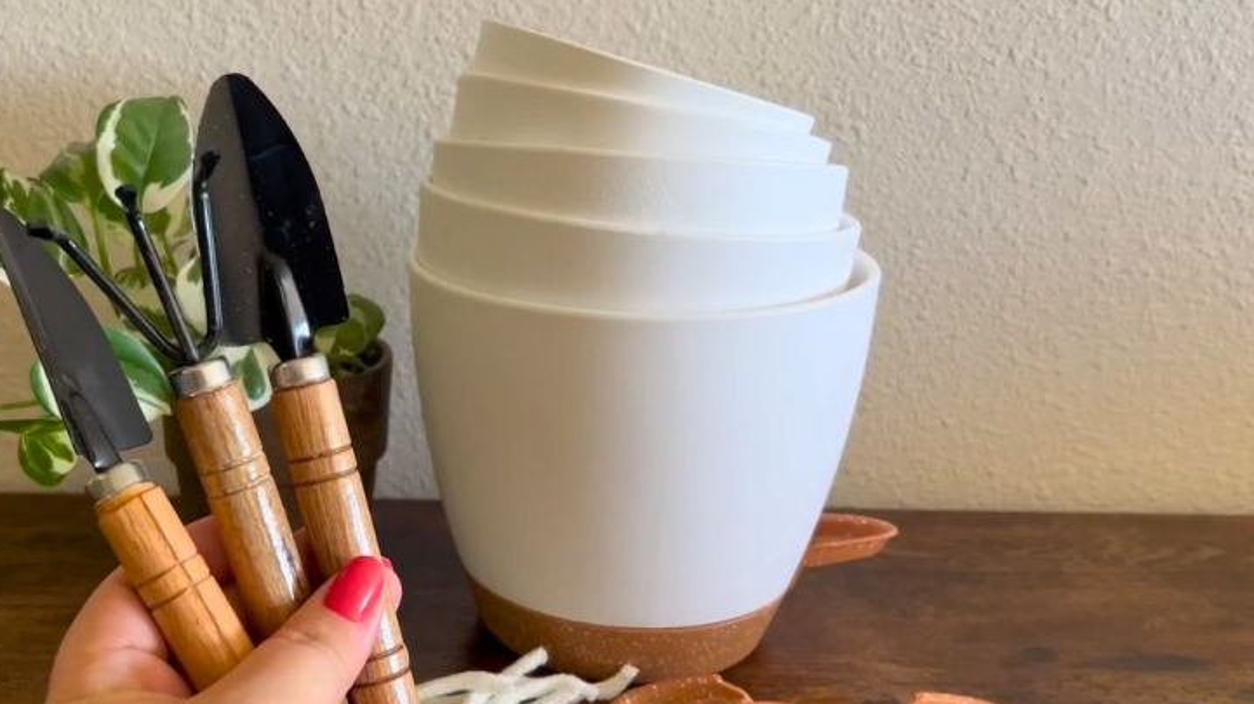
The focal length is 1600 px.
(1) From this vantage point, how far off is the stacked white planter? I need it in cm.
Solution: 53.2 centimeters
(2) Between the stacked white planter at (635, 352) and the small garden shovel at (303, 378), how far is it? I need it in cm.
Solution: 11.9 centimeters
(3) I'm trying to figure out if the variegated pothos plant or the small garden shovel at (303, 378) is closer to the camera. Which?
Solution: the small garden shovel
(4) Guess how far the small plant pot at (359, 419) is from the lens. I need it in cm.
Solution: 65.7 centimeters
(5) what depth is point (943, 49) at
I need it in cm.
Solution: 69.9 centimeters
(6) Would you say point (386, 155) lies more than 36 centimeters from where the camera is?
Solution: yes
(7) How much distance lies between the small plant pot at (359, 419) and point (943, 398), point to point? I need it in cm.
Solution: 29.4 centimeters
